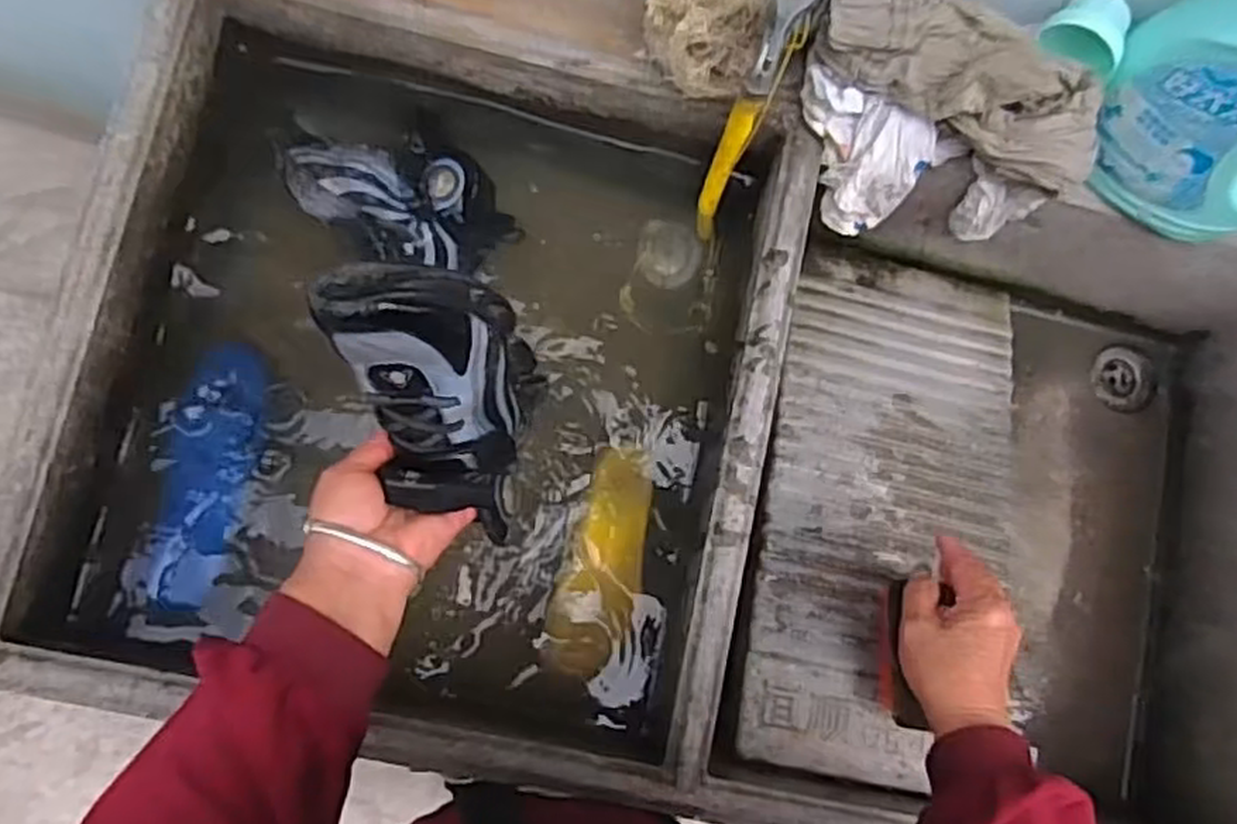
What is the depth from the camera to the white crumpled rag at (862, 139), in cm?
68.1
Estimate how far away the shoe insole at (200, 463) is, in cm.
67.5
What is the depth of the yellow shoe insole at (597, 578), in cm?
69.9
